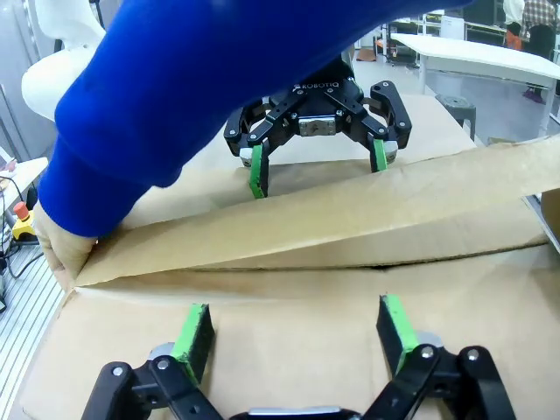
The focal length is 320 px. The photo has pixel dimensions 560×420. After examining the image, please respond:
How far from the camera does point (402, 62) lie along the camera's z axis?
4.170 m

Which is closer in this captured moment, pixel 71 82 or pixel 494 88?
pixel 71 82

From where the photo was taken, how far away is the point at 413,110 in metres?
0.610

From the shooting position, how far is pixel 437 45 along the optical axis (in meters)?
1.271

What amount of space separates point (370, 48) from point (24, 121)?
16.404 ft

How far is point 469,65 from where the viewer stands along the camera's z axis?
3.591ft

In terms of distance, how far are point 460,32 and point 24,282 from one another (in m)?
5.218

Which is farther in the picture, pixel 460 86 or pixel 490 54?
pixel 460 86

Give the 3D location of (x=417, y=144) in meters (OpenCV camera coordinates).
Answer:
(0.232, -0.126, 0.492)

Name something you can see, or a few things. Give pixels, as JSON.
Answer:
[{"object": "brown tape strip", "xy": [350, 210]}]

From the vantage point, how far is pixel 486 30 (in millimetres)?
4590

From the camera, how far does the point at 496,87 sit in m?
3.285

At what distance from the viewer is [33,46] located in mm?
1873

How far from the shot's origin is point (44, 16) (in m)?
0.369

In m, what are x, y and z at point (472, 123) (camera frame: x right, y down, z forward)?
(1.291, -0.640, 1.788)

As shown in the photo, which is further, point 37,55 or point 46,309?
point 37,55

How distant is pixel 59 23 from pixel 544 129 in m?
2.523

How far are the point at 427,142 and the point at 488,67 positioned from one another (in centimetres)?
103.8
